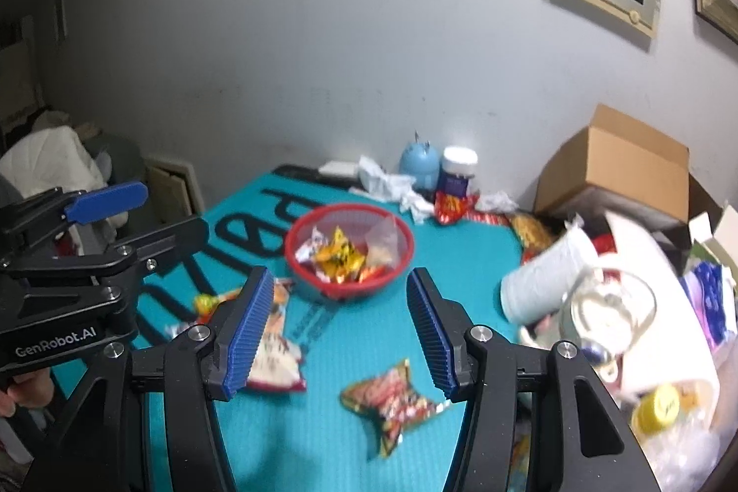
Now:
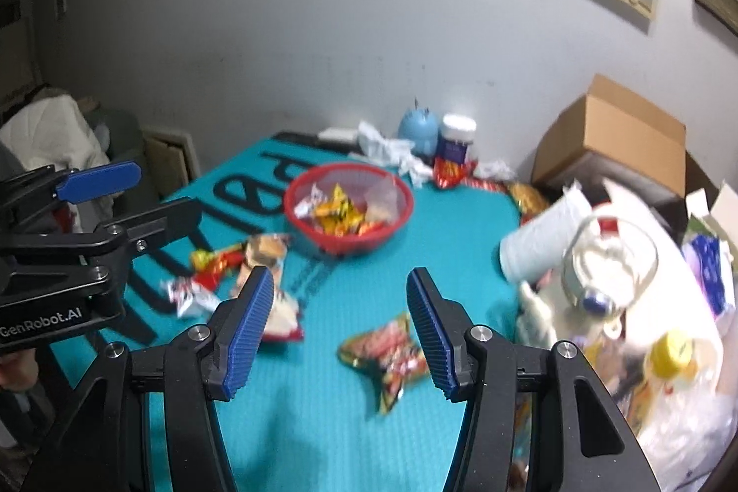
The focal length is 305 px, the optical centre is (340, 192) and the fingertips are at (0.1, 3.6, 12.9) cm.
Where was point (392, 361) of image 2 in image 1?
[391, 409]
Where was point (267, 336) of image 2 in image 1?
[270, 386]
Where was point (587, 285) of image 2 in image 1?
[584, 336]
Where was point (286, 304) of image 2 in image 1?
[288, 355]
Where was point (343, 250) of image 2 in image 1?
[345, 295]
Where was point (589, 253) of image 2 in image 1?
[587, 302]
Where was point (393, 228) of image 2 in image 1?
[393, 273]
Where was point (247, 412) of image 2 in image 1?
[252, 444]
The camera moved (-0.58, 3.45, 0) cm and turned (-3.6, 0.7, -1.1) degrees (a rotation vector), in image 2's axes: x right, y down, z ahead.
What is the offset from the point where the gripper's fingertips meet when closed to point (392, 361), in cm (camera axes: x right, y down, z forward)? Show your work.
Match in image 1: (391, 409)
Lens distortion: too large to triangulate
Estimated depth ≈ 23.3 cm
Right of the camera ≈ 4.5 cm
Down from the camera ≈ 14.6 cm
From the fingertips = (right, down, depth) - fingertips = (4.5, 14.6, 23.3) - (0.1, 3.6, 12.9) = (4.4, 11.0, 10.4) cm
Is that point where the fingertips would close? no
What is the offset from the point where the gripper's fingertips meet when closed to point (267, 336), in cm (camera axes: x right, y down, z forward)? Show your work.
Match in image 1: (270, 386)
Lens distortion: too large to triangulate
Estimated depth ≈ 24.6 cm
Right of the camera ≈ -6.5 cm
Down from the camera ≈ 12.9 cm
From the fingertips = (right, down, depth) - fingertips = (-6.5, 12.9, 24.6) - (0.1, 3.6, 12.9) = (-6.6, 9.3, 11.7) cm
Is that point where the fingertips would close? no
